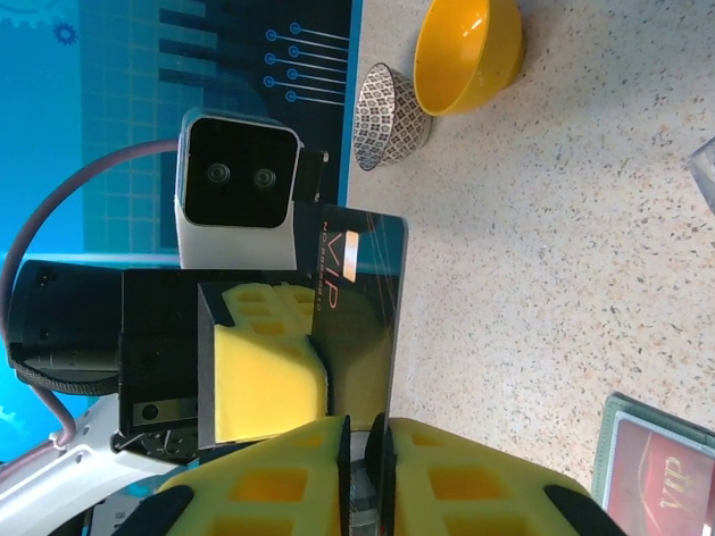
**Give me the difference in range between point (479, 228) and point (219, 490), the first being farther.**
~349 millimeters.

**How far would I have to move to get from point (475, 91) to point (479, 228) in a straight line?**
~124 millimeters.

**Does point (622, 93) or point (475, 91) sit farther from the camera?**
Point (475, 91).

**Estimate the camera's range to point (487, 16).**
~315 millimeters.

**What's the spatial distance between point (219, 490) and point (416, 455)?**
~31 millimeters.

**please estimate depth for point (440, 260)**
~475 millimeters.

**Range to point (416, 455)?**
~72 millimeters.

